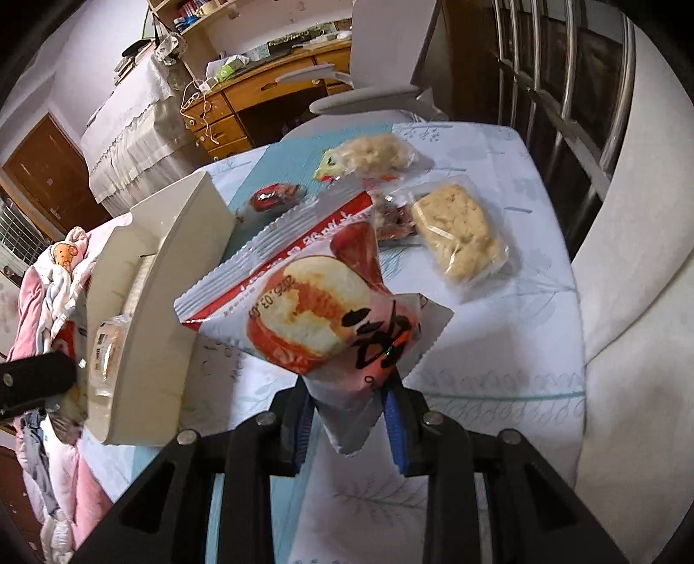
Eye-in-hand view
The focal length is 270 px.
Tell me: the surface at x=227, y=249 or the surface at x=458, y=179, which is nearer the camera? the surface at x=458, y=179
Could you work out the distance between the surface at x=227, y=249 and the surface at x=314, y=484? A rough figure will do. 0.28 m
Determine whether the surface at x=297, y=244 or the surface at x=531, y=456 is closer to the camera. the surface at x=531, y=456
